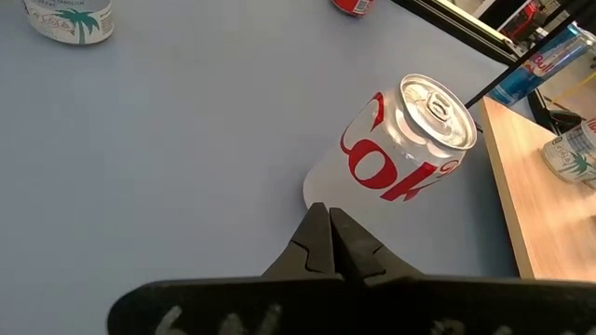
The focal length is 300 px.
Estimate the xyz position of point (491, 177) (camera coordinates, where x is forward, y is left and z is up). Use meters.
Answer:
(0.383, -0.241, -0.010)

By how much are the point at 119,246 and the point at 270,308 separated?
7.05 inches

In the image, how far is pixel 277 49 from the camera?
1.114 feet

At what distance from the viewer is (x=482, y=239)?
315 mm

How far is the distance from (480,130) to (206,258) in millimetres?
413

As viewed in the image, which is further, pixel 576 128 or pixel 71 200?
pixel 576 128

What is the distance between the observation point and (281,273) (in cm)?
6.1

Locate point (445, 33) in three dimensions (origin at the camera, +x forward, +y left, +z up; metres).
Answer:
(0.570, -0.272, 0.257)

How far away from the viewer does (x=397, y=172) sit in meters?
0.175

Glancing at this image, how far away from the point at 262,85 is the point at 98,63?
0.137m

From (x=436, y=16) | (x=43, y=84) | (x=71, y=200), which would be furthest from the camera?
(x=436, y=16)

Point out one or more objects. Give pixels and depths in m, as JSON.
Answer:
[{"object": "wooden shelf", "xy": [541, 194], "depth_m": 0.323}]

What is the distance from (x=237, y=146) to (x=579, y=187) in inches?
16.44

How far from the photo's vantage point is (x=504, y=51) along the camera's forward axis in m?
0.608

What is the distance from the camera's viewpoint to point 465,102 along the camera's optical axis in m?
0.459

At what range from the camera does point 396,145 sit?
0.166 meters

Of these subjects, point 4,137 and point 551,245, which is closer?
point 4,137

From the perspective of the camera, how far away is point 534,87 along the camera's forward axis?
465mm
